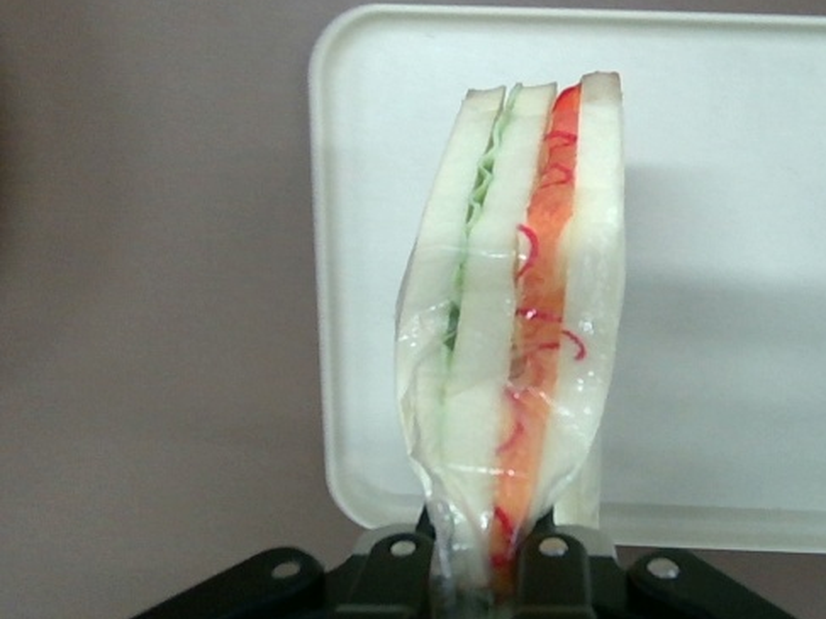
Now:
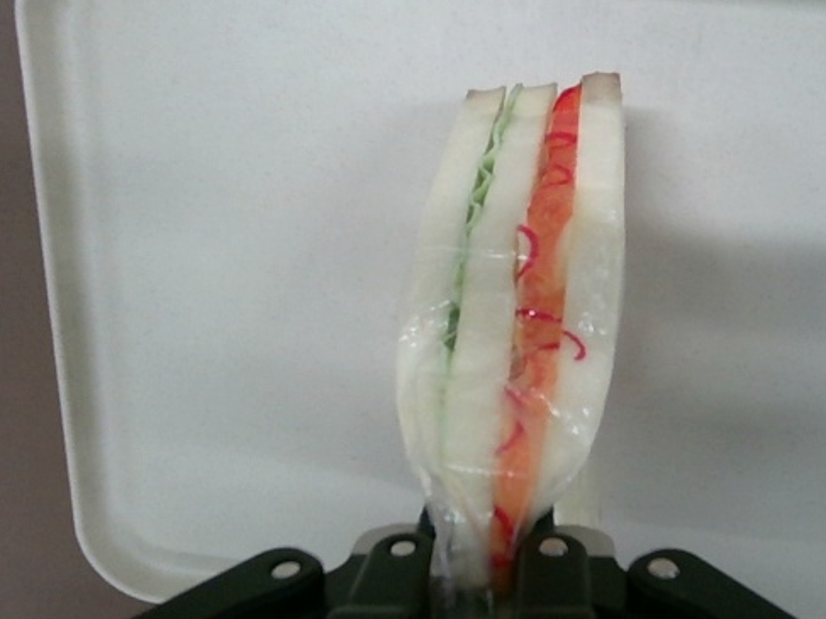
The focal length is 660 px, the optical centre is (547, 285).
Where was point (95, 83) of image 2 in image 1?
[357, 122]
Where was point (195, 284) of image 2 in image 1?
hidden
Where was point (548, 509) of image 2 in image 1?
on the gripper
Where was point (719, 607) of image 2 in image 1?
on the gripper
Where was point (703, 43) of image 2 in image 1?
[815, 72]
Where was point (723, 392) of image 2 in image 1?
out of view
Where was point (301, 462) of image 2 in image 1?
hidden
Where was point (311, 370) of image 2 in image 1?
hidden
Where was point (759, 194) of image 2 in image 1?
out of view
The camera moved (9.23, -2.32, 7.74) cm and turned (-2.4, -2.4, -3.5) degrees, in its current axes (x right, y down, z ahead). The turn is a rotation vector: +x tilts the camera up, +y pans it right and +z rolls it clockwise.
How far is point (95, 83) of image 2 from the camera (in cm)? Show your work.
Same point in image 1: (357, 122)
Lens distortion: small
Without the rotation = (357, 122) rotated by (2.4, 2.4, 3.5) degrees = (396, 84)
Shift in x = 396 - 95 = 301 px
Pixels from centre = 396 - 547 = -151 px
Depth = (focal length × move right - pixels from centre × move ahead) / shift = (660 × 9.23 - (-151) × 7.74) / 301 = (6091.8 - (-1168.74)) / 301 = 7260.54 / 301 = 24.1 cm
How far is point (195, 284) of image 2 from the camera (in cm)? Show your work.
Same point in image 1: hidden, so can't triangulate
Depth ≈ 25.5 cm
